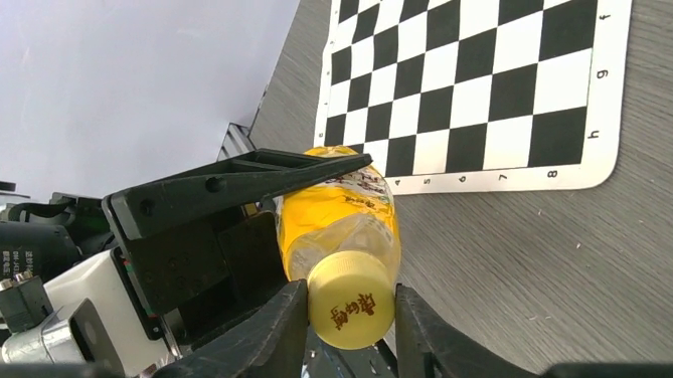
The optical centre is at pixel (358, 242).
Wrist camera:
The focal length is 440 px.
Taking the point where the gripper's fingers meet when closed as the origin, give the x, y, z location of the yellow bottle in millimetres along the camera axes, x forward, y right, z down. 27, -5, -20
